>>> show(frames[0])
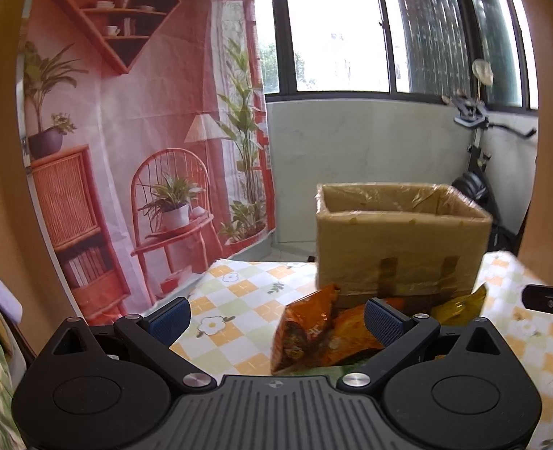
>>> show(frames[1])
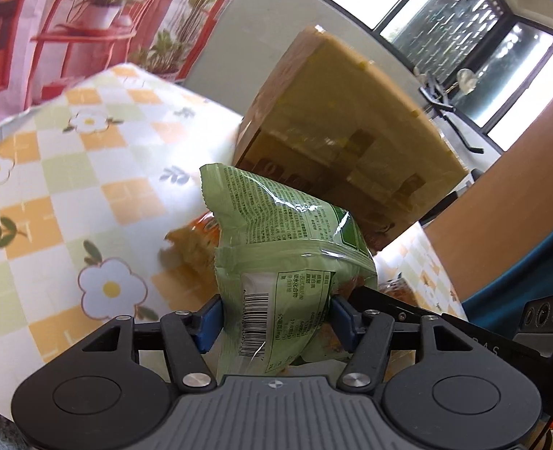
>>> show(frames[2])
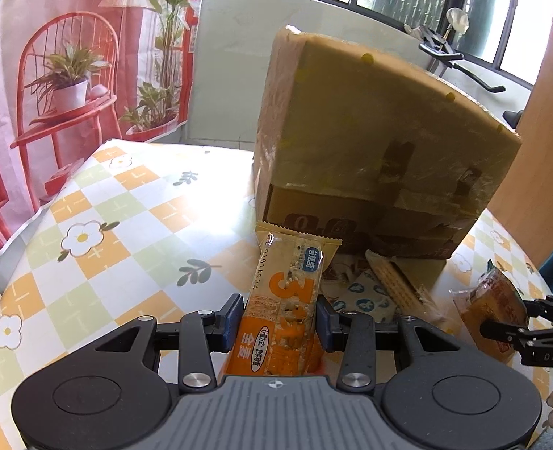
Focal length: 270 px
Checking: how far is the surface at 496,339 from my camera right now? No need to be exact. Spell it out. Eighteen centimetres
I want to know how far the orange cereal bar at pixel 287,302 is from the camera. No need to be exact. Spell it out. Thirteen centimetres
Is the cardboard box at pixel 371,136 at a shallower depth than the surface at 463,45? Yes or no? Yes
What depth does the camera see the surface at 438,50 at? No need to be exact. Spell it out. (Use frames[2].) Ninety-seven centimetres
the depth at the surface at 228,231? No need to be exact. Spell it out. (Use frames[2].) Thirty-one centimetres
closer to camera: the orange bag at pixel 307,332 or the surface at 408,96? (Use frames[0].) The orange bag at pixel 307,332
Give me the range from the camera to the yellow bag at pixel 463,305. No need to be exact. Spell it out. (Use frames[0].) Thirty-two centimetres
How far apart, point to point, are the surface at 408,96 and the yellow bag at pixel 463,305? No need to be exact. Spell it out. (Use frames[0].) One hundred seventy-eight centimetres
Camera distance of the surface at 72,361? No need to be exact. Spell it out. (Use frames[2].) Five centimetres
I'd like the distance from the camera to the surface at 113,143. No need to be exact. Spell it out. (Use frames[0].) Eighty centimetres
